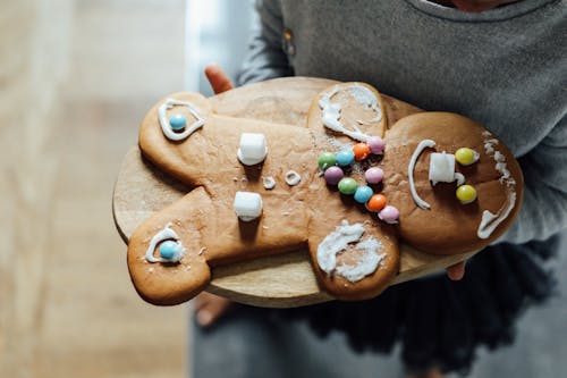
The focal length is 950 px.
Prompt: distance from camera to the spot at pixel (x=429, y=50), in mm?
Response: 624 mm

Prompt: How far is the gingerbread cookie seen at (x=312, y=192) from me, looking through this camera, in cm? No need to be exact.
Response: 60 cm

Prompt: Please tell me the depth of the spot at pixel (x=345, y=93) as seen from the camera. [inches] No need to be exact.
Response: 25 in

